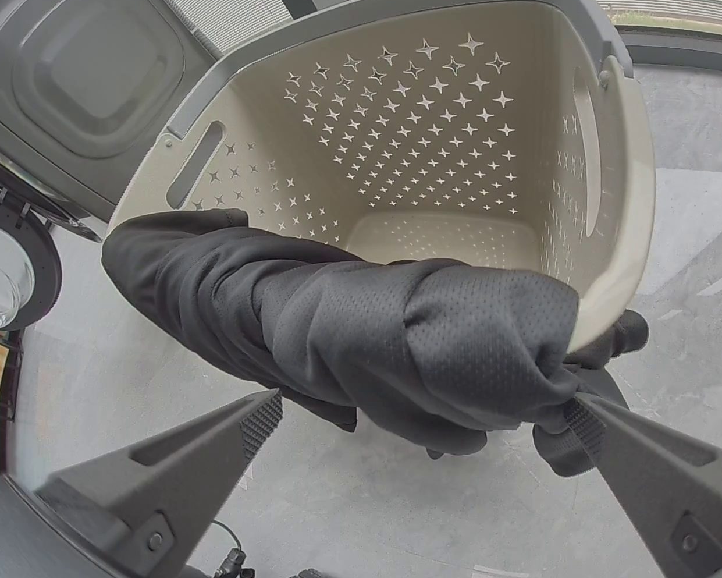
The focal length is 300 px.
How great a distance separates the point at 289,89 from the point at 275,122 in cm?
5.2

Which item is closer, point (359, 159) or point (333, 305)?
point (333, 305)

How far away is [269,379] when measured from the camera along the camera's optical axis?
18.9 cm

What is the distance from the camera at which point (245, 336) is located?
153mm

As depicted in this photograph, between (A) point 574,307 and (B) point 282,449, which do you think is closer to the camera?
(A) point 574,307

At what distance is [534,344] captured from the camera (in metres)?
0.064

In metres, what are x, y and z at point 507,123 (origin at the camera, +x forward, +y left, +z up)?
(0.239, -0.138, 0.158)

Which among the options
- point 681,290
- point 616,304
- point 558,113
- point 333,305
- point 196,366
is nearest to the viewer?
point 616,304

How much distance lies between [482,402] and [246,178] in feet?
1.224

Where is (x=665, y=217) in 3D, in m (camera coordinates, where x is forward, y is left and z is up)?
(0.299, -0.448, 0.091)

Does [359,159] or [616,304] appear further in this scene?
[359,159]

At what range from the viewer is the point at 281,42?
0.811ft

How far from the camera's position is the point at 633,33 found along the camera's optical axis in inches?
13.11

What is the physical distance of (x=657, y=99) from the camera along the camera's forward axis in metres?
0.333

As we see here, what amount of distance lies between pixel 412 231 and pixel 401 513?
419 mm

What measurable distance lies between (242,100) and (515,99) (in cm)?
30.3

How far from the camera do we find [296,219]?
43.6 centimetres

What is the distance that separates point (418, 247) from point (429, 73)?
27.4cm

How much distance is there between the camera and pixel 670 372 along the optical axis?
25.6 centimetres

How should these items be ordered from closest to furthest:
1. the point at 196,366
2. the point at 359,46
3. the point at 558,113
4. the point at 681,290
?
the point at 558,113 < the point at 359,46 < the point at 681,290 < the point at 196,366

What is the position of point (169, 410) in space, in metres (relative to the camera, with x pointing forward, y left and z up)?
(0.662, 0.461, -0.296)

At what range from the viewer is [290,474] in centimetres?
47.1

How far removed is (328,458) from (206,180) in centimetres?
41.9
